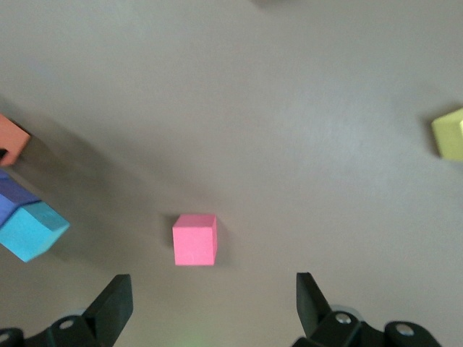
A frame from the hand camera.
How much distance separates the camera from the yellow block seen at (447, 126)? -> 406 mm
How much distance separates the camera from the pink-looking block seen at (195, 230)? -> 410 mm
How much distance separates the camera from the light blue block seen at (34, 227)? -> 411 mm
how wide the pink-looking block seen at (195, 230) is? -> 63 mm
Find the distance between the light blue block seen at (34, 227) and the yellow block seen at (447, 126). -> 627 mm
